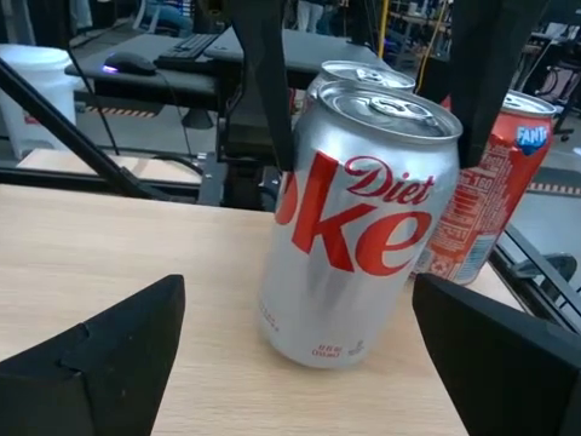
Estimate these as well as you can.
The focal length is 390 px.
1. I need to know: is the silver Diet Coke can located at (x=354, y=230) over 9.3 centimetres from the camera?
yes
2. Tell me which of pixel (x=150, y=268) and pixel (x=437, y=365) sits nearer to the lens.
From the camera's viewpoint, the closer of pixel (x=150, y=268) and pixel (x=437, y=365) is pixel (x=437, y=365).
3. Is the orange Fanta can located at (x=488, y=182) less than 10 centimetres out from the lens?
no
